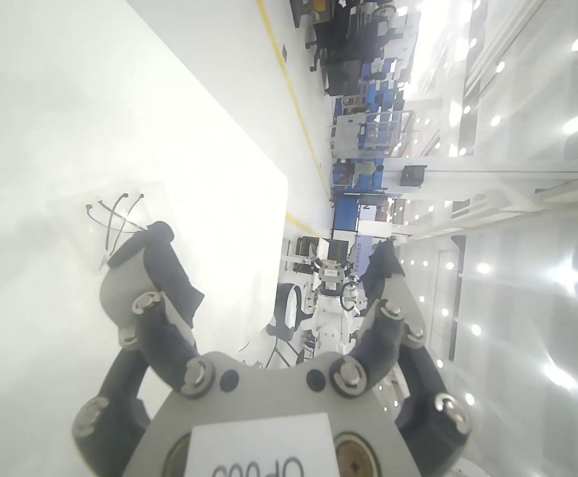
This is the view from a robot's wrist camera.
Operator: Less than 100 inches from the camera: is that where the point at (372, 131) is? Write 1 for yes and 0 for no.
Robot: 0
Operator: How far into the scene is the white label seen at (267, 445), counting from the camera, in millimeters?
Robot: ~47 millimeters
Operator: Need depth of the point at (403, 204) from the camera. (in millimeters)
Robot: ~6009 millimeters
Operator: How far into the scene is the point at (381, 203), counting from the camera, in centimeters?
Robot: ~551.9 centimeters
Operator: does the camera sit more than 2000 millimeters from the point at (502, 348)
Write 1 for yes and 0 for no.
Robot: 1
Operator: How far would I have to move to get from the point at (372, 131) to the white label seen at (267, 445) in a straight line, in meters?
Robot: ~5.699 meters
